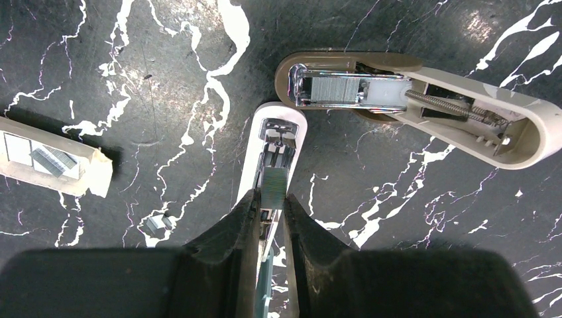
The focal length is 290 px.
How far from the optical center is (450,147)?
0.171m

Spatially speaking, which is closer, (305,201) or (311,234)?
(311,234)

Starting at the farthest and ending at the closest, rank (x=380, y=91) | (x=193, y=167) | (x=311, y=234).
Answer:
(x=193, y=167) → (x=380, y=91) → (x=311, y=234)

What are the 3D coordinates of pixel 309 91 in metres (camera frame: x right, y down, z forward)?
(0.016, -0.034, 0.137)

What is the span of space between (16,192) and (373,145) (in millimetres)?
234

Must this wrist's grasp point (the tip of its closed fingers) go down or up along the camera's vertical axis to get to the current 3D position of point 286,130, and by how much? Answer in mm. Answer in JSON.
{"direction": "up", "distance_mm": 34}

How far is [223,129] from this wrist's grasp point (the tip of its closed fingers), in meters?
0.048

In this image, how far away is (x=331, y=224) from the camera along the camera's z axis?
20.7 cm

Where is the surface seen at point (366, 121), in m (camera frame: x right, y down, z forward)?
(0.051, -0.023, 0.162)

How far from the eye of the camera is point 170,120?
0.161 metres

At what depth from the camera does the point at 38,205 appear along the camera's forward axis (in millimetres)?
196

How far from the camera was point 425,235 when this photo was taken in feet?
0.699

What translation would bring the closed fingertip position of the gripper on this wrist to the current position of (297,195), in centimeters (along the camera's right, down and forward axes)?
(1.7, 0.5, 4.2)

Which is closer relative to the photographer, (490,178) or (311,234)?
(311,234)

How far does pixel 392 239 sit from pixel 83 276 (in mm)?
219

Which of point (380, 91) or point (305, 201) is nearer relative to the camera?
point (380, 91)

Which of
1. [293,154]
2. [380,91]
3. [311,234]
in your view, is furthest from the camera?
[293,154]

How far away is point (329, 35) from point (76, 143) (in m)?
0.151

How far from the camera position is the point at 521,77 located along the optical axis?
148mm

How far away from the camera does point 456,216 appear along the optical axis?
20.3cm

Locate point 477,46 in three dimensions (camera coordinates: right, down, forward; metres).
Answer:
(0.099, -0.057, 0.139)

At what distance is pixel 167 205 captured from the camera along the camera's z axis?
19.6cm

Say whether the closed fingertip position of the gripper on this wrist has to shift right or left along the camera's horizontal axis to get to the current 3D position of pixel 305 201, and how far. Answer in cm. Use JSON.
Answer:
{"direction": "right", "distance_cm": 2.2}

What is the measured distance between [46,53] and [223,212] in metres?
0.132

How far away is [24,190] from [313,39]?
0.208 m

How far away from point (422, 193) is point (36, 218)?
0.887 feet

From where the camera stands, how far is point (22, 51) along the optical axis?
0.457 feet
